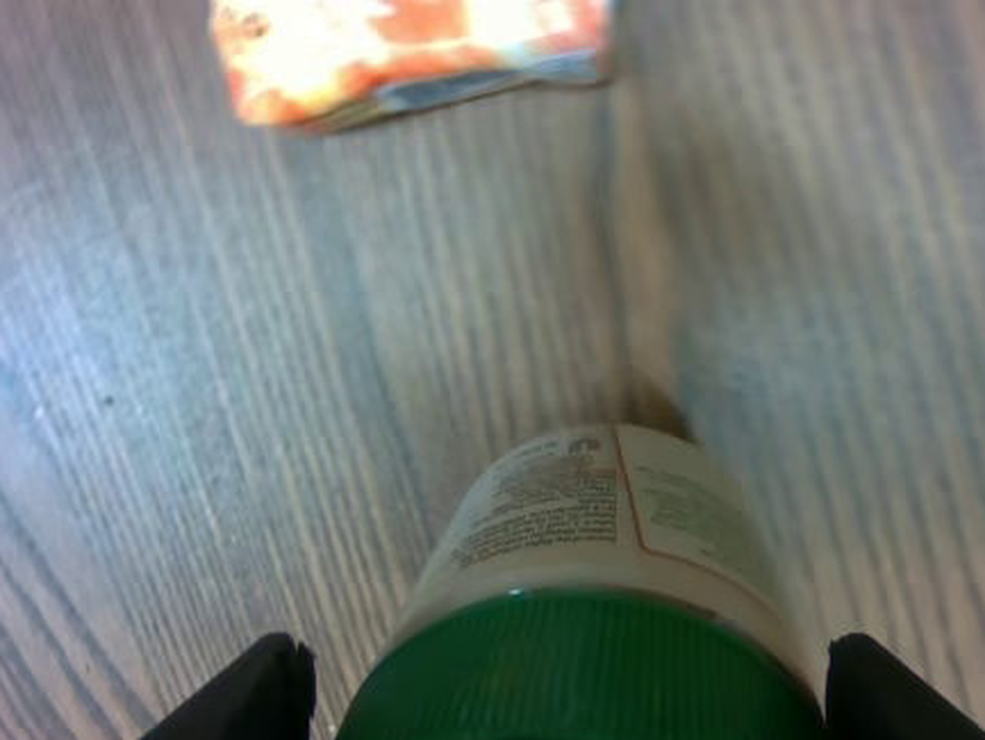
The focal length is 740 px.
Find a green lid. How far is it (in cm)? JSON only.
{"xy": [574, 704], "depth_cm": 7.3}
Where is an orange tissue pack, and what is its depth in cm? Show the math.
Pixel: (335, 64)
Edge pixels: (224, 66), (608, 66)
Span in the image = 608 − 224 = 384 px
Physical span ≈ 7.5 cm
Depth = focal length × physical span ÷ span in the image = 740 × 7.5 ÷ 384 = 14.5 cm
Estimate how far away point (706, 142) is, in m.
0.17
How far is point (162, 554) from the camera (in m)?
0.19
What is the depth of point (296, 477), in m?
0.19
